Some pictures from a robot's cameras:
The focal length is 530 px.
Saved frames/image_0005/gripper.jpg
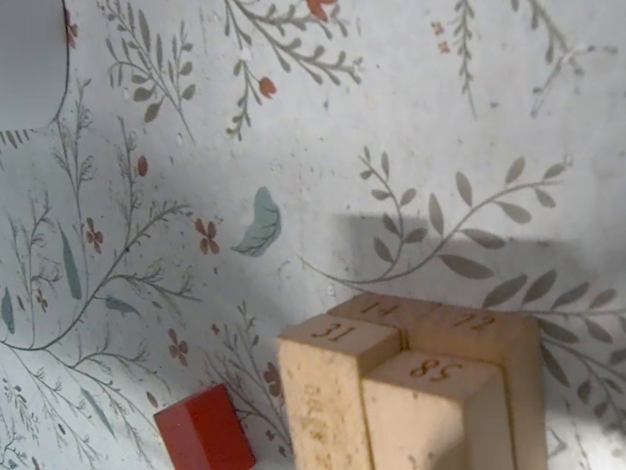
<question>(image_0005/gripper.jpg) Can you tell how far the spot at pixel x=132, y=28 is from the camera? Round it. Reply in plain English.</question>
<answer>The photo places the spot at pixel x=132, y=28 at a depth of 19 cm.</answer>
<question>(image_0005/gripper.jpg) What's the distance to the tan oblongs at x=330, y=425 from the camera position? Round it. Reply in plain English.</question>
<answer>Looking through the camera, the tan oblongs at x=330, y=425 are about 11 cm away.</answer>
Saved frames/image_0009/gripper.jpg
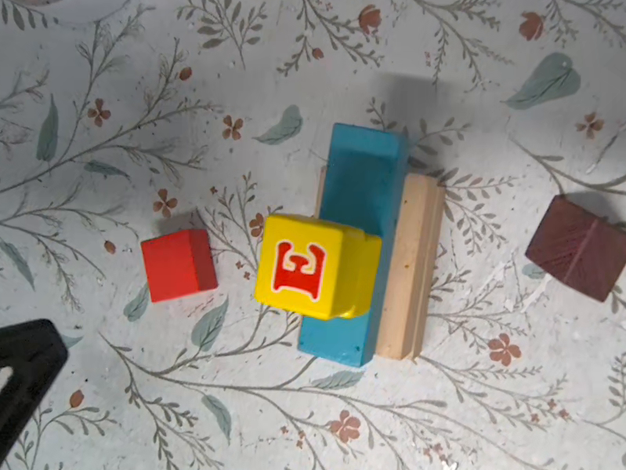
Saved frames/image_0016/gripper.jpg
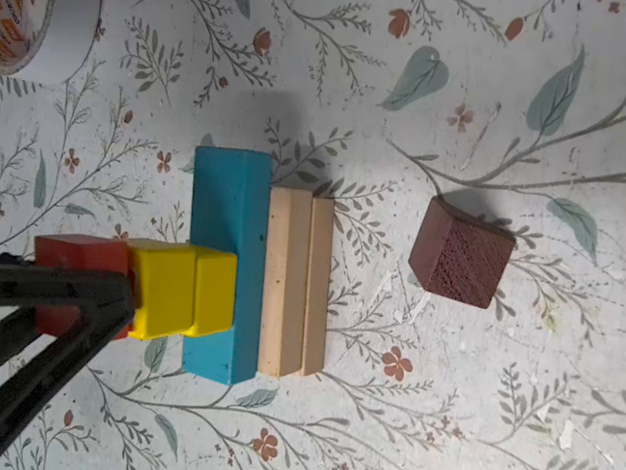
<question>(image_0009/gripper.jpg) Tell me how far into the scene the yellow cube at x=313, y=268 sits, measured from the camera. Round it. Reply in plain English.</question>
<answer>The yellow cube at x=313, y=268 has a depth from the camera of 18 cm.</answer>
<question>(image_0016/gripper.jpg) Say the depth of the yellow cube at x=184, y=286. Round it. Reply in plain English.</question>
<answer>The depth of the yellow cube at x=184, y=286 is 21 cm.</answer>
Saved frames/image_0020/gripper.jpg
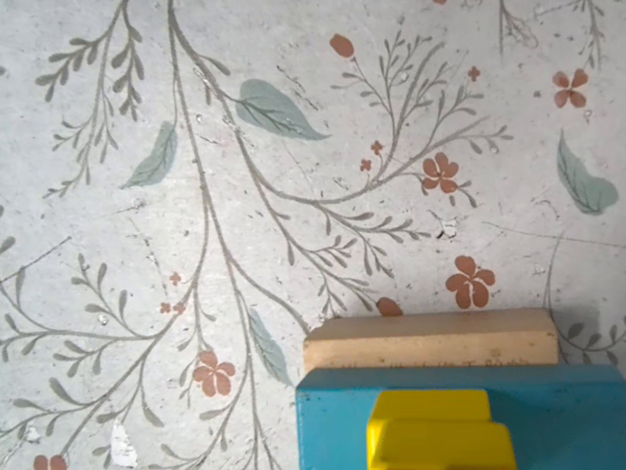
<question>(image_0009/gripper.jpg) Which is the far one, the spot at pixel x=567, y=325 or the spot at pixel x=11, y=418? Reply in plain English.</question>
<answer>In terms of distance to the camera, between the spot at pixel x=567, y=325 and the spot at pixel x=11, y=418 the larger belongs to the spot at pixel x=567, y=325.</answer>
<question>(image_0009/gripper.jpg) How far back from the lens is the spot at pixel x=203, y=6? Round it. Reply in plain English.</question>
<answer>The z-distance from the camera to the spot at pixel x=203, y=6 is 30 cm.</answer>
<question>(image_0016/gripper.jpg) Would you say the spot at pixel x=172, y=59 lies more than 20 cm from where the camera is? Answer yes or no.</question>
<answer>Yes</answer>
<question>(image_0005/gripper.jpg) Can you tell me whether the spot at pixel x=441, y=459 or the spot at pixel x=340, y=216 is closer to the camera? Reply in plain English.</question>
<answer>Weighing the spot at pixel x=441, y=459 against the spot at pixel x=340, y=216 for camera distance, the nearer is the spot at pixel x=441, y=459.</answer>
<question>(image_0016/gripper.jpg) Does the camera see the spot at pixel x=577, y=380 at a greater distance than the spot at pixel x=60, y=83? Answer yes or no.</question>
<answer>No</answer>
